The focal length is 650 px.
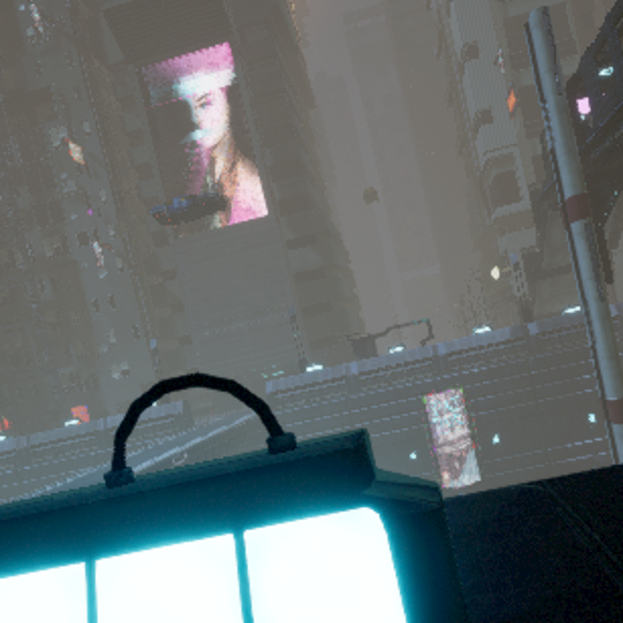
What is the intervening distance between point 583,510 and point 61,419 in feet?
197

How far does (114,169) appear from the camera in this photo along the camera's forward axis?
62.0 metres

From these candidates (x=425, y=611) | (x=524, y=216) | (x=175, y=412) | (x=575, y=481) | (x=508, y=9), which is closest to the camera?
(x=425, y=611)

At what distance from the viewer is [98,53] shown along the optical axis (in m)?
61.6

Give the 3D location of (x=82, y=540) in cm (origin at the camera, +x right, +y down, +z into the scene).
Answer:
(-41, 42, 116)

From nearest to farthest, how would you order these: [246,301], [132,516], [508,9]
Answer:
[132,516], [246,301], [508,9]

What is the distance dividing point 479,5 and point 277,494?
2701 inches

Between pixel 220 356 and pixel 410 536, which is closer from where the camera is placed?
pixel 410 536

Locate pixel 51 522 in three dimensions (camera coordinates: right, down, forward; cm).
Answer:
(-47, 39, 117)

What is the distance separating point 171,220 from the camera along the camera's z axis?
136ft

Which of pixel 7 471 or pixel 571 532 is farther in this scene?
pixel 7 471

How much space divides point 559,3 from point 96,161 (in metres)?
42.2

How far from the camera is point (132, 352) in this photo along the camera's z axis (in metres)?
58.3

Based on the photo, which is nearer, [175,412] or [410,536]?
[410,536]

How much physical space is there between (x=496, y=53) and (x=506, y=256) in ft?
59.7

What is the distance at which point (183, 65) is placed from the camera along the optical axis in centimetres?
7414

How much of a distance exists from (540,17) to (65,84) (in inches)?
1760

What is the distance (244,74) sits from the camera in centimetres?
5731

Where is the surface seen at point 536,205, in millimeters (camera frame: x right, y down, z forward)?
(13310, -5967, 38451)

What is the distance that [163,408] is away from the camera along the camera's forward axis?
45.4m

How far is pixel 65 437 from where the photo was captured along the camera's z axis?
4603cm

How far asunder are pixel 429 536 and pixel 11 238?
63238mm

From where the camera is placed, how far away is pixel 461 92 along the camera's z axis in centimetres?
6818
